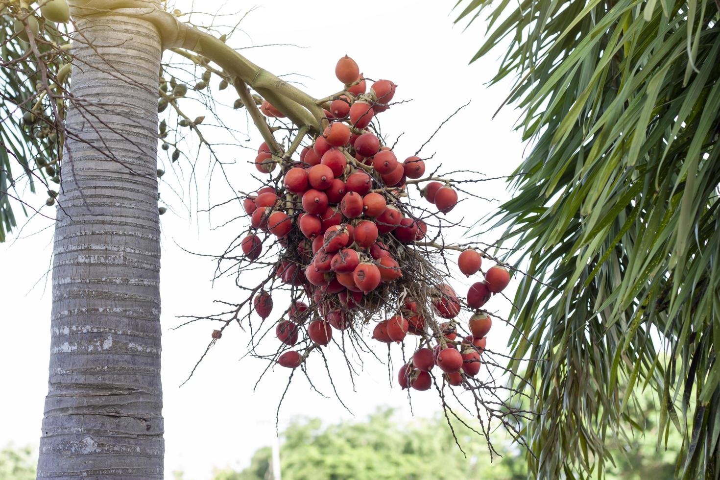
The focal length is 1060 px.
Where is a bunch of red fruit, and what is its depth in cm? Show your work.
Location: (350, 231)
Opposite edges: (339, 62), (405, 384)
Size in the image = sqrt((405 - 339)^2 + (384 - 62)^2) = 329 px
Real size: about 42.0 cm
Distance from the camera = focal length * real size / size in the image = 1060 * 42.0 / 329 = 135.3 cm
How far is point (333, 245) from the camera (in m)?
1.260
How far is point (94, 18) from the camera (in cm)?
144.0
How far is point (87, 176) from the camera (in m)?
1.379
